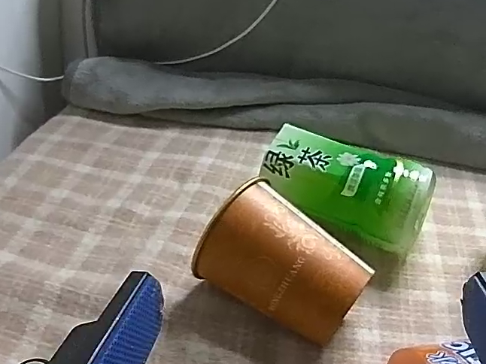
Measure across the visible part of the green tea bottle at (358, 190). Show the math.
True span ≈ 11.4 cm
Edges: (264, 156), (425, 215)
Span in pixels = sqrt((425 - 264)^2 + (215 - 156)^2) = 171 px
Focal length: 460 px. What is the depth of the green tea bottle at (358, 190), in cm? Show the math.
Distance = focal length * true span / span in pixels = 460 * 11.4 / 171 = 30.7 cm
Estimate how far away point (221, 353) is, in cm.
22.7
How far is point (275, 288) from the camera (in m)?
0.228
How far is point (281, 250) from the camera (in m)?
0.230
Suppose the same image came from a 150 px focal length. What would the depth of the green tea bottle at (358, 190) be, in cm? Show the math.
Distance = focal length * true span / span in pixels = 150 * 11.4 / 171 = 10.0 cm
